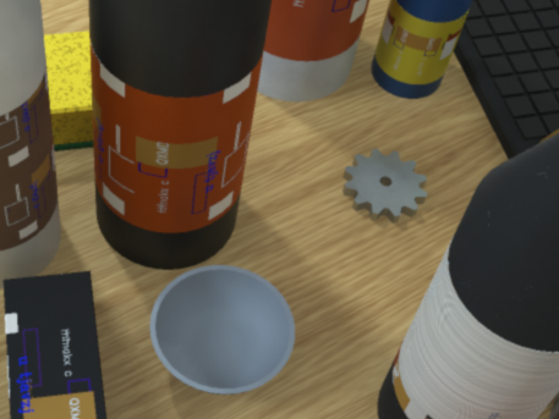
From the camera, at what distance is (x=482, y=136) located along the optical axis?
2.275 ft

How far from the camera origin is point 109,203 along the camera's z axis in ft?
1.86

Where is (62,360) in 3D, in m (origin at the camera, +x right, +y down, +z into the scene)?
(-0.112, 0.079, 0.515)

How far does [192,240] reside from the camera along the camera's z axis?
0.58m

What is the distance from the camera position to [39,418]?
49.6 centimetres

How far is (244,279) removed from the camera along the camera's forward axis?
0.58 m

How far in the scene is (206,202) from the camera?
0.55 m

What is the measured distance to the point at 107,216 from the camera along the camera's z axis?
582mm

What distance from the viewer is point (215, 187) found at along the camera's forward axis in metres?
0.55

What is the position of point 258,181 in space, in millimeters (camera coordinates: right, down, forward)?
(-14, -18, 647)

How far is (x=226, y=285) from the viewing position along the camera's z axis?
58.0 centimetres

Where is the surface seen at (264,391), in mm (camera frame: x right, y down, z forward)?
(-8, 102, 562)
